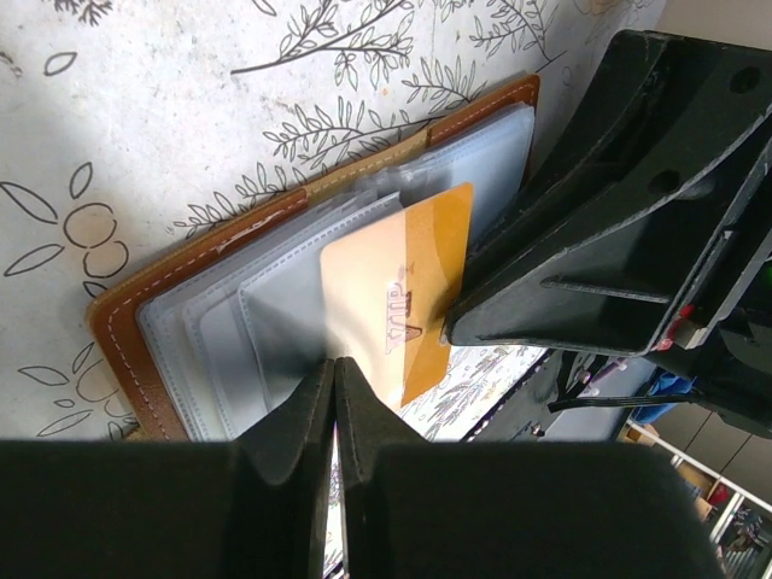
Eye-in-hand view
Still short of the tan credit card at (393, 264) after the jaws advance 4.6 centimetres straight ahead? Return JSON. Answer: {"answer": false}
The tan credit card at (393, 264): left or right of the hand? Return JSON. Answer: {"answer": "right"}
